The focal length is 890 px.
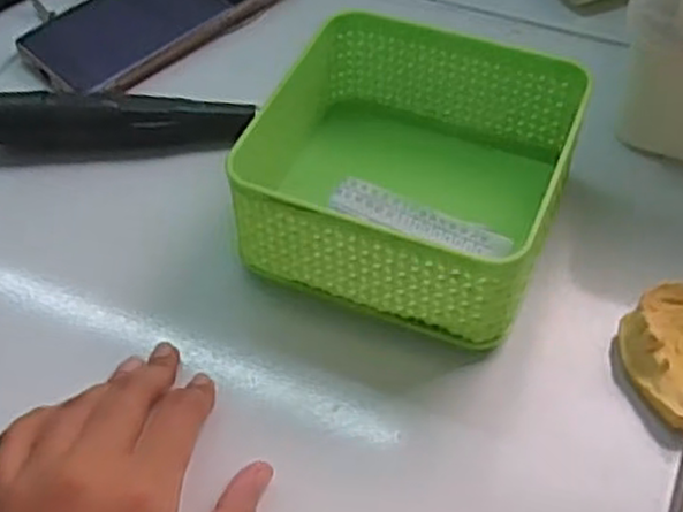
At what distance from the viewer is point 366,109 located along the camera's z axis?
1.561ft

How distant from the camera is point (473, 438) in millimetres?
369

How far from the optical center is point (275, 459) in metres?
0.36

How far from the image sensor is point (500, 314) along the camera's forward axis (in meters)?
0.36

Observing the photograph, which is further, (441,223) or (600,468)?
(441,223)

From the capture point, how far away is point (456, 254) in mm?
339

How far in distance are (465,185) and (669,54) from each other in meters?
0.12

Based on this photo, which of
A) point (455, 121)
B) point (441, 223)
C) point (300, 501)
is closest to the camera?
point (300, 501)

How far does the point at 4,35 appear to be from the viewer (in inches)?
20.50

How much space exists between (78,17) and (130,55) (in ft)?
0.17

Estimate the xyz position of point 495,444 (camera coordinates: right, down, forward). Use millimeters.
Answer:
(62, 77, 366)

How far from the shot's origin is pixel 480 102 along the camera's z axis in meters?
0.44

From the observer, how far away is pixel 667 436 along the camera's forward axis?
1.182ft

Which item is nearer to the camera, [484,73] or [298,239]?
[298,239]

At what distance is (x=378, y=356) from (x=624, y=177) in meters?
0.17

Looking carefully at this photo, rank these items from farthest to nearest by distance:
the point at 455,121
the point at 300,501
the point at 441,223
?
1. the point at 455,121
2. the point at 441,223
3. the point at 300,501

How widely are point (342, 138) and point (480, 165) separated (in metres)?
0.08

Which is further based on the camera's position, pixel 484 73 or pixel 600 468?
pixel 484 73

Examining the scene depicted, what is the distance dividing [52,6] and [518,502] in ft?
1.28

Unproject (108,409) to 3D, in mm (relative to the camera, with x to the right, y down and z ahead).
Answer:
(-86, 57, 326)

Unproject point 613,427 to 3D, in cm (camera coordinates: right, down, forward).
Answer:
(10.9, 6.9, 36.6)

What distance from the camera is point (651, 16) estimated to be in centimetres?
41.1

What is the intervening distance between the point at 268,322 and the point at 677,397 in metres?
0.17
